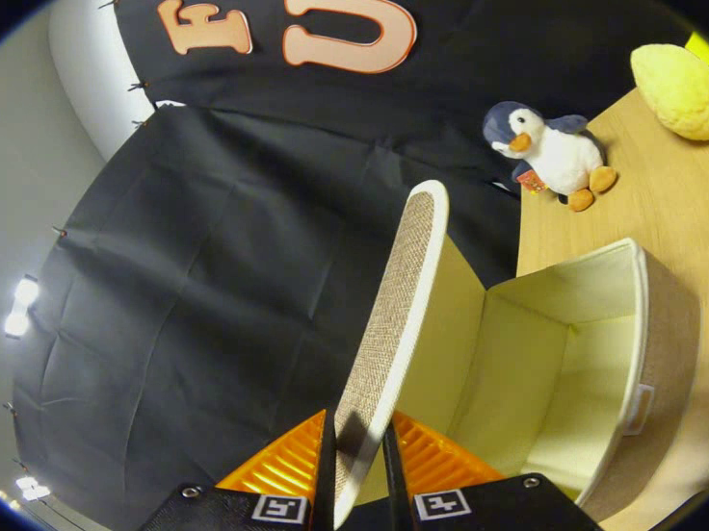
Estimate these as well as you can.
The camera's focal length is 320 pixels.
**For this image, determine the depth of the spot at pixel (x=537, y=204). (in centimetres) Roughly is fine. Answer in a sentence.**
In camera coordinates, the spot at pixel (x=537, y=204) has a depth of 56 centimetres.

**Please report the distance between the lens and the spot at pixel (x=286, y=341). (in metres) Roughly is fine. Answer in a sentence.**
The z-distance from the camera to the spot at pixel (x=286, y=341) is 0.76 metres.

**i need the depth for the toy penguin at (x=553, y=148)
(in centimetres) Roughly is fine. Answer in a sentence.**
The distance from the camera to the toy penguin at (x=553, y=148) is 38 centimetres.

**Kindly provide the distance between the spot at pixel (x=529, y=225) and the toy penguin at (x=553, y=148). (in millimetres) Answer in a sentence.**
In the real scene, the spot at pixel (x=529, y=225) and the toy penguin at (x=553, y=148) are separated by 227 millimetres, point to point.

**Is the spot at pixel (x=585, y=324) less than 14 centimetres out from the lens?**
No.

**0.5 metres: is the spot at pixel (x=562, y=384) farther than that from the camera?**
No.

